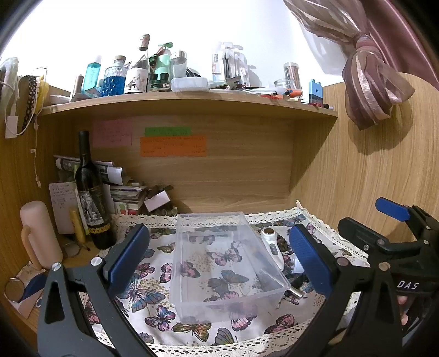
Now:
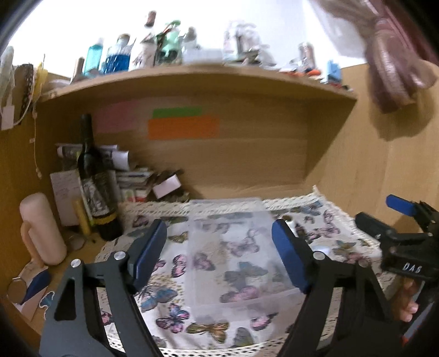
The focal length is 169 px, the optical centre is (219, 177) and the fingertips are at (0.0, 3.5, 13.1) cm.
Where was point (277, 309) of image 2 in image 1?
[256, 312]
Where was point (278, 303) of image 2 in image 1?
[257, 307]
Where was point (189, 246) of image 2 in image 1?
[176, 255]
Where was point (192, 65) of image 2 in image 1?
[181, 91]
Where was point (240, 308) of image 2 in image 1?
[222, 311]
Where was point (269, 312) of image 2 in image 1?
[248, 315]
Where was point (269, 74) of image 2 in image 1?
[250, 98]
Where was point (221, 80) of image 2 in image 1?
[207, 104]
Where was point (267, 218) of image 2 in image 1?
[250, 231]
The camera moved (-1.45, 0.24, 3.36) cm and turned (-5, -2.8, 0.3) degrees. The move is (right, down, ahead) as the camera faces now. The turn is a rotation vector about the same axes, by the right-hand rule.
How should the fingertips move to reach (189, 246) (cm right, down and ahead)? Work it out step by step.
In image 1: (176, 255)
Lens distortion: too large to triangulate
Estimated depth: about 24.0 cm
Right of the camera: about -4.6 cm
Down from the camera: about 10.4 cm
Offset = (right, down, depth) - fingertips = (-4.6, 10.4, 24.0) - (0.0, 3.5, 13.1) = (-4.6, 6.9, 10.9) cm
If I closed now, would that point be between the fingertips? no
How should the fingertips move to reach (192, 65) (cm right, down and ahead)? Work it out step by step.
In image 1: (181, 91)
Lens distortion: too large to triangulate
Estimated depth: about 22.2 cm
Right of the camera: about -4.2 cm
Down from the camera: about -17.7 cm
Offset = (right, down, depth) - fingertips = (-4.2, -17.7, 22.2) - (0.0, 3.5, 13.1) = (-4.2, -21.2, 9.1) cm
If I closed now, would that point be between the fingertips? no
